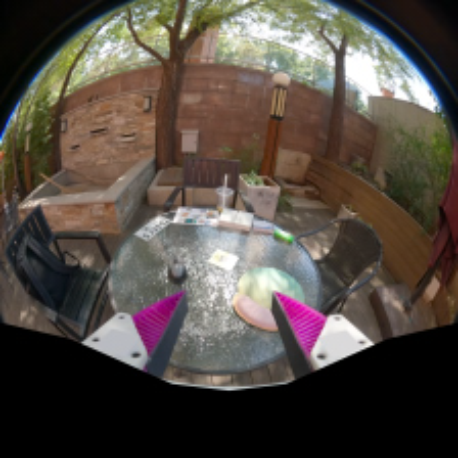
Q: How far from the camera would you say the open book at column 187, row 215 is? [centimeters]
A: Somewhere near 86.8cm.
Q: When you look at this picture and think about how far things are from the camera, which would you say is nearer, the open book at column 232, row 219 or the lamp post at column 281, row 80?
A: The open book is in front.
